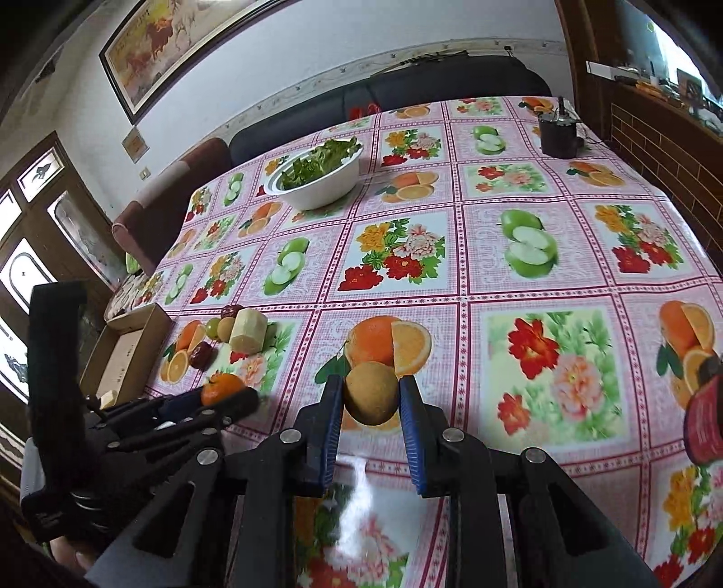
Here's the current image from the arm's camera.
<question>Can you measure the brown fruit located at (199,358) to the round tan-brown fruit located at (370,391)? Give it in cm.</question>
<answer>21.7 cm.</answer>
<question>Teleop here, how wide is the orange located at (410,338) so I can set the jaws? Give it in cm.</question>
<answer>2.6 cm.</answer>
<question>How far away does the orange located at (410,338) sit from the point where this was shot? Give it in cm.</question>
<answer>19.4 cm.</answer>
